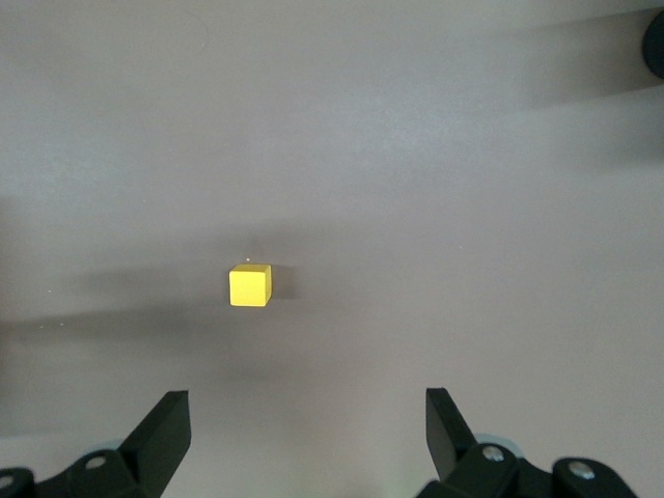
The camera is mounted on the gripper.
claw tip to the yellow block at (250, 280) distance ... 39.1 centimeters
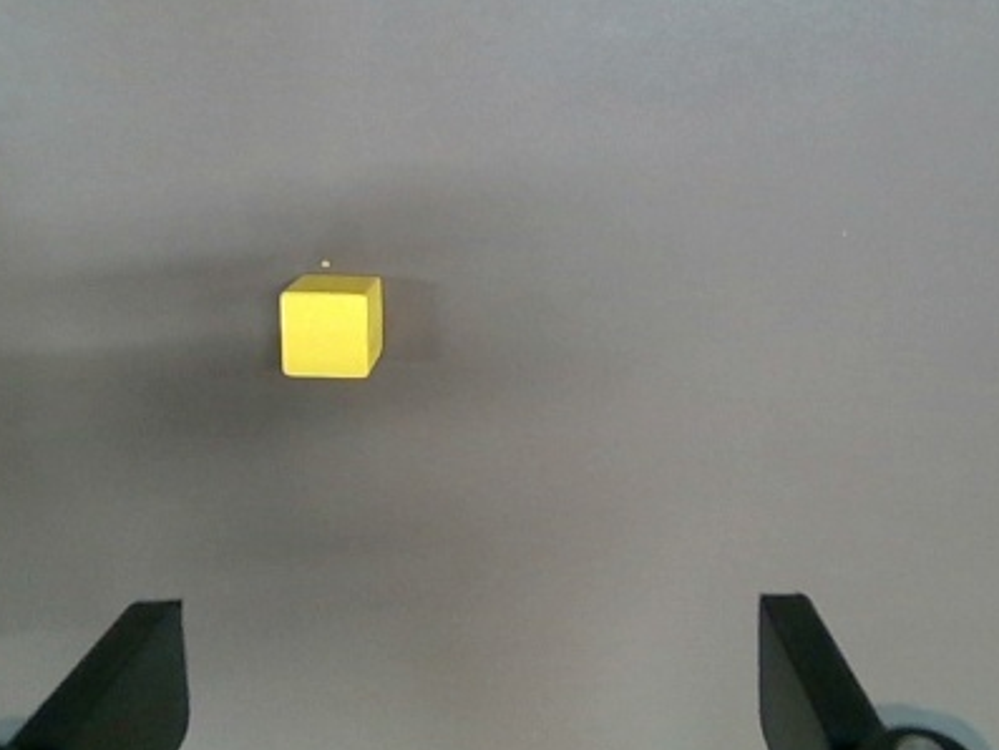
claw tip to the yellow block at (333, 313) distance ... 38.9 centimeters
